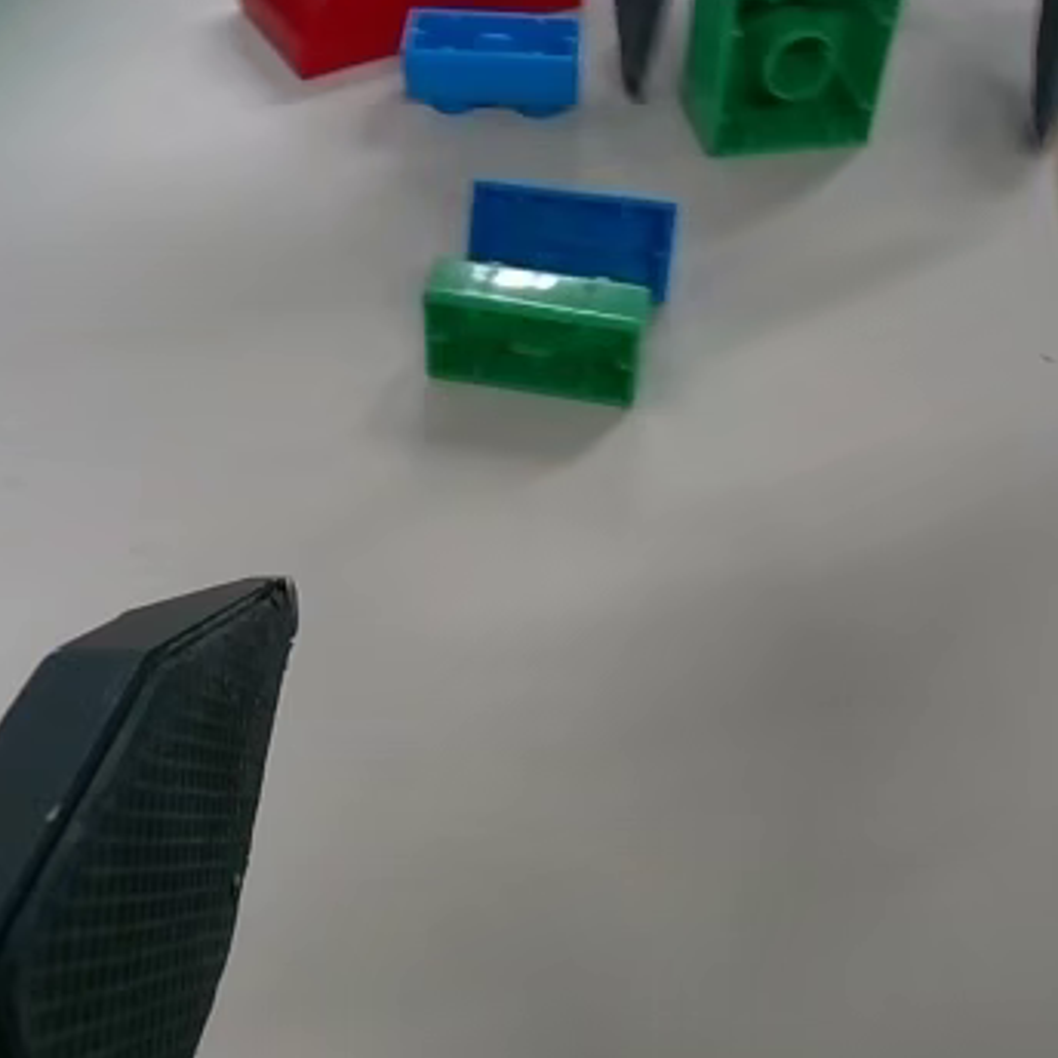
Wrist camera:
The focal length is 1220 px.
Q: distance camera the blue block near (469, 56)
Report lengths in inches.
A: 8.6 in, roughly.
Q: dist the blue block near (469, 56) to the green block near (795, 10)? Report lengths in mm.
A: My estimate is 58 mm.
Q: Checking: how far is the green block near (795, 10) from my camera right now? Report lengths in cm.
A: The green block near (795, 10) sits about 20.5 cm away.
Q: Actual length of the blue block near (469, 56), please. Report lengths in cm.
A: 3.1 cm or so.
